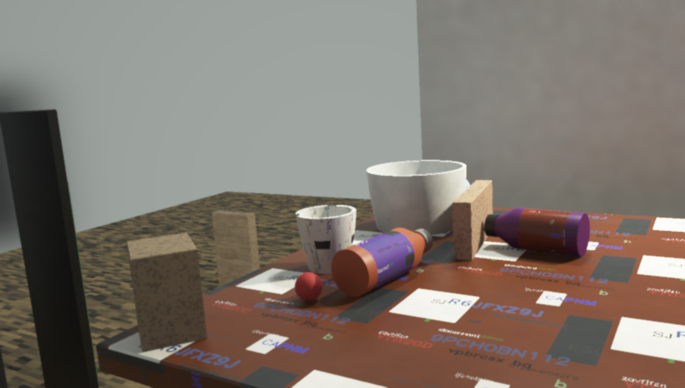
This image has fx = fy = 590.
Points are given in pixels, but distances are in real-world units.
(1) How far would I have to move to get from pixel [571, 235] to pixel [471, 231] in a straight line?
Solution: 0.116 m.
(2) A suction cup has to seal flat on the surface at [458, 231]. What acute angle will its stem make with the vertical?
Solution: 90°.
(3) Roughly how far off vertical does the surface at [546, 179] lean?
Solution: 0°.
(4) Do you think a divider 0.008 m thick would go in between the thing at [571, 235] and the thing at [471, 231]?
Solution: No.
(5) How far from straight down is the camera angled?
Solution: 79°.
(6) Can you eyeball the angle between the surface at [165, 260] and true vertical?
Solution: 0°.
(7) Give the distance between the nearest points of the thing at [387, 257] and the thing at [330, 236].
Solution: 0.031 m.
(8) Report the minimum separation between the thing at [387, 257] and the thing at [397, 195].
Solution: 0.106 m.
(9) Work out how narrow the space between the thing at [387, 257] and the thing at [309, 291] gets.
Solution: 0.017 m.
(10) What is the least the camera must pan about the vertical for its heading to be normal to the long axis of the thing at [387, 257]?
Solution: 50°.
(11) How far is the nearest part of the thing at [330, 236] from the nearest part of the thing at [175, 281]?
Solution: 0.152 m.
